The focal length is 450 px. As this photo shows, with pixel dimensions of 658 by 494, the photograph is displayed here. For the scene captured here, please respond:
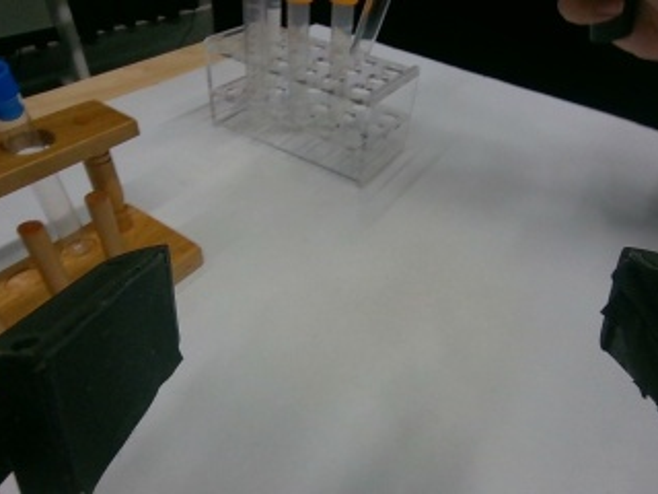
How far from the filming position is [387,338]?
0.247 meters

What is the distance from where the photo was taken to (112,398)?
6.9 cm

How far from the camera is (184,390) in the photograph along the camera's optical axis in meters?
0.217

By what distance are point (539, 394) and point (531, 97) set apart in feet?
1.266

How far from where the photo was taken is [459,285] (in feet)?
0.917

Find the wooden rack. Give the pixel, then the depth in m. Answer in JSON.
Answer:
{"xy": [29, 159], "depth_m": 0.201}

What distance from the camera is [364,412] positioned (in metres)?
0.214

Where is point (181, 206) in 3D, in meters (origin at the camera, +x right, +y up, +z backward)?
(-0.103, 0.028, -0.319)

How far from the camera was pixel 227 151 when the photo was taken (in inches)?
14.74

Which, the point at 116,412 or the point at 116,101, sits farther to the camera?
the point at 116,101

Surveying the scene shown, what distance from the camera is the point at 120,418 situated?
0.234 feet

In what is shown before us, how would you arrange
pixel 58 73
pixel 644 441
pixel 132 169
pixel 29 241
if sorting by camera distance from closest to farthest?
pixel 29 241, pixel 644 441, pixel 132 169, pixel 58 73

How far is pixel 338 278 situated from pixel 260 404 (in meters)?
0.092

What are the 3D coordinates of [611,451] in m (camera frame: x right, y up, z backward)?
(0.134, -0.097, -0.205)

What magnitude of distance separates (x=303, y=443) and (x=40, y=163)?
0.171 meters

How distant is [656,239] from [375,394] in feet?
0.851

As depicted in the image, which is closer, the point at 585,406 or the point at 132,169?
the point at 585,406

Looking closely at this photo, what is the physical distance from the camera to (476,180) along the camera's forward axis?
14.49 inches
